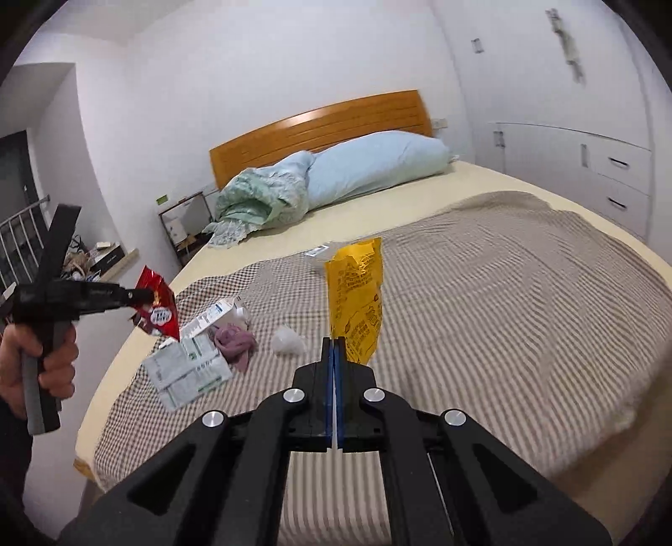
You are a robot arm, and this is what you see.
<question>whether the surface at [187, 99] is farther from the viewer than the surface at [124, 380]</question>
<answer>Yes.</answer>
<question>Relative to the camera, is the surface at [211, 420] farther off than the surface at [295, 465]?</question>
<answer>No.</answer>
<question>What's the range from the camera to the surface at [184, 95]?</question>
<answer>Approx. 145.4cm.</answer>
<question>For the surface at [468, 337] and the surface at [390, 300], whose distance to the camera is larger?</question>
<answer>The surface at [390, 300].</answer>
